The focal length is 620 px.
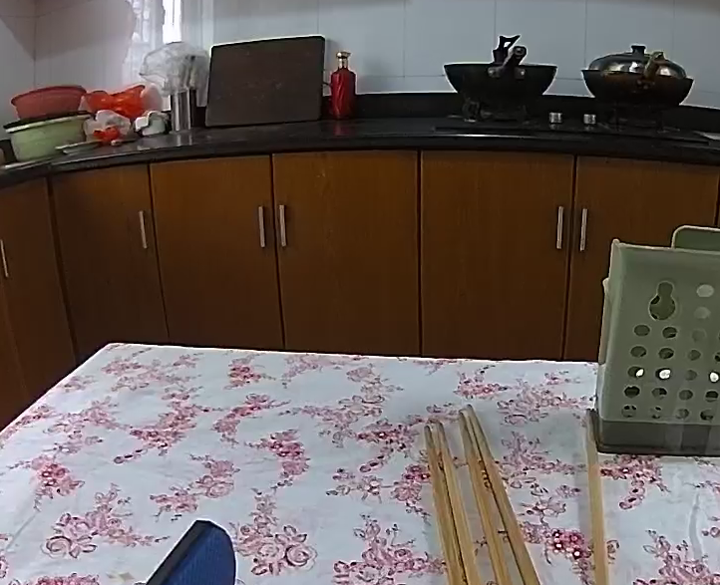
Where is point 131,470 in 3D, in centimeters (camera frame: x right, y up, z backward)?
(-15.5, -11.2, -37.6)

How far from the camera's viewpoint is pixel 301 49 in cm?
193.4

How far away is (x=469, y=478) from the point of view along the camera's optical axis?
353mm

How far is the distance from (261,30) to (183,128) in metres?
0.423

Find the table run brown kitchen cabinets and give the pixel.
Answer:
[494,257]

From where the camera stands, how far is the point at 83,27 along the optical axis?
213.7cm

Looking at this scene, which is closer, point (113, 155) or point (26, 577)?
point (26, 577)

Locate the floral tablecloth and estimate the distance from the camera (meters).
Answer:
[194,456], 0.392 meters

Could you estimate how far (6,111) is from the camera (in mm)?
2098

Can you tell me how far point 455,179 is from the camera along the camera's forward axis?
1.451 m

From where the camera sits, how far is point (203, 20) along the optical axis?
6.644 ft

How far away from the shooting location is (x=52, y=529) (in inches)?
12.35

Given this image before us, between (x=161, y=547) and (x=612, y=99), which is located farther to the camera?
(x=612, y=99)

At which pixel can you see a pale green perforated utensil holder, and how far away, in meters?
(703,347), 0.329 meters

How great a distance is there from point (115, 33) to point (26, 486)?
222.0 centimetres

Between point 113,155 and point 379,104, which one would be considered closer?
point 113,155

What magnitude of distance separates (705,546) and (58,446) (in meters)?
0.422

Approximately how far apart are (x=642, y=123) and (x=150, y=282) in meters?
1.453

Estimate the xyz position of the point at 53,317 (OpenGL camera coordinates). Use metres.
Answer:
(-0.957, -0.055, -1.736)

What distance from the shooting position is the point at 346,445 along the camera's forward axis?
0.399m
